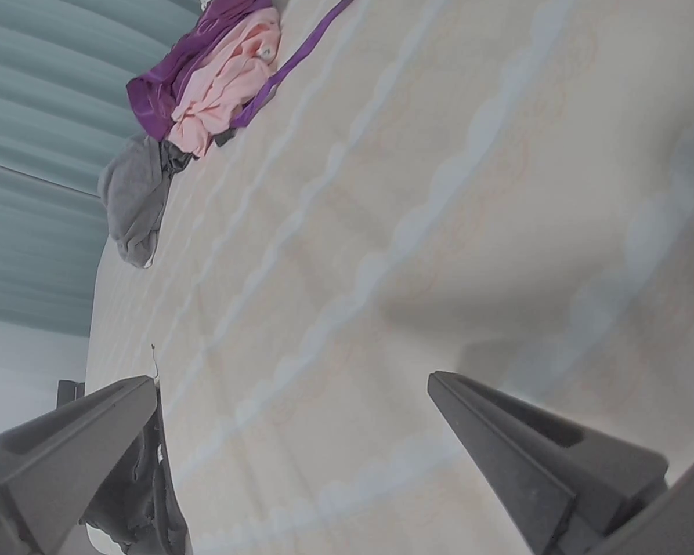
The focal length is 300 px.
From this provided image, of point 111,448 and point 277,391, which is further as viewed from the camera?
point 277,391

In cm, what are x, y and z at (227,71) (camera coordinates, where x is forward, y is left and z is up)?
(25.2, 11.9, 21.4)

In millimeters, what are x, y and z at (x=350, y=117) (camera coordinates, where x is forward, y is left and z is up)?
(179, -5, 102)

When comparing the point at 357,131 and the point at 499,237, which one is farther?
the point at 357,131

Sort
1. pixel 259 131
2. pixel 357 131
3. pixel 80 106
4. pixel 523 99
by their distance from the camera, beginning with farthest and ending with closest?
pixel 80 106, pixel 259 131, pixel 357 131, pixel 523 99

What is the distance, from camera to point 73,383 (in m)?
1.885

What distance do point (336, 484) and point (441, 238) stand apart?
0.126 m

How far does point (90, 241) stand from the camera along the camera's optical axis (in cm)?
154.3

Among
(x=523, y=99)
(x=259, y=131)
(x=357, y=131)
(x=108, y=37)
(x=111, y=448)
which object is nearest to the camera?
(x=111, y=448)

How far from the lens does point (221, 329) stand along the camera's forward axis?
24.1cm

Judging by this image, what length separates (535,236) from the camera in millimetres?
102

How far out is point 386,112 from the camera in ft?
0.520

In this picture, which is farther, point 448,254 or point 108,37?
point 108,37

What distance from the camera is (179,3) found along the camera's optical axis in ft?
2.876

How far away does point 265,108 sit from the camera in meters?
0.262

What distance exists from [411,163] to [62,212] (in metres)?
2.123

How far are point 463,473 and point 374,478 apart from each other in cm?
4.1

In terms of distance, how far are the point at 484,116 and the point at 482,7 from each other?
0.234 ft

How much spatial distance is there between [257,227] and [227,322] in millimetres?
83

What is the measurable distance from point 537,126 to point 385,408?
0.131 metres

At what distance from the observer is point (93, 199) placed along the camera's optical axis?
53.26 inches

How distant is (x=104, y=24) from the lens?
0.763 meters

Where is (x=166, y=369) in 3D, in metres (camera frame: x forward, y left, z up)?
(0.320, 0.212, -0.119)
